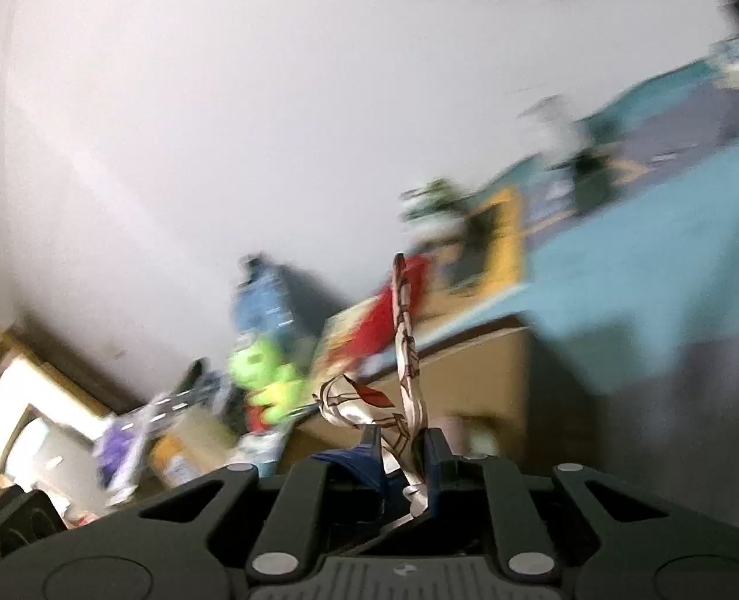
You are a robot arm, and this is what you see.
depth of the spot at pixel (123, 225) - 0.973 m
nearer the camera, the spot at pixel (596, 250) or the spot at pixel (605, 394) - The spot at pixel (605, 394)
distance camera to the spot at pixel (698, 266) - 0.274 m
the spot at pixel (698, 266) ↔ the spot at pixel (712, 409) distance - 0.129 m
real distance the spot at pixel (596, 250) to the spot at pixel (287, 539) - 0.426 m
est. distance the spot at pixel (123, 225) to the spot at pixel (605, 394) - 1.091 m
